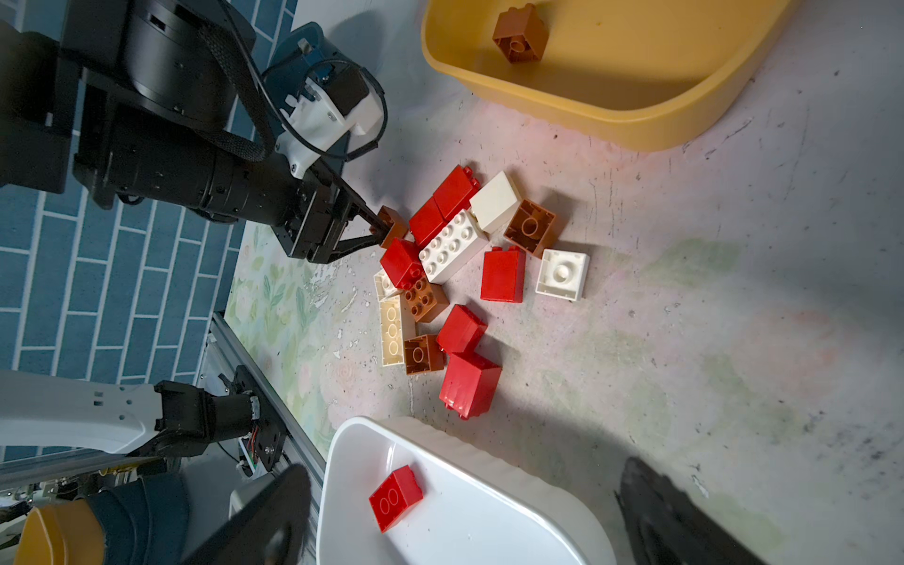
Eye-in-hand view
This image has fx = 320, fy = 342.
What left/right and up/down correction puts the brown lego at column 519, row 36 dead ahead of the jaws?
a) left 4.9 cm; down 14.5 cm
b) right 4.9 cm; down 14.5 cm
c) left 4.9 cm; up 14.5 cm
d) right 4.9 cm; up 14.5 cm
d
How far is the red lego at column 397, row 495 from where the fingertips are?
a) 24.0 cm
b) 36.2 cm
a
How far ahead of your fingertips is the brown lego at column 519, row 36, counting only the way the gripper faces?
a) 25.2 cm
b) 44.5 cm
a
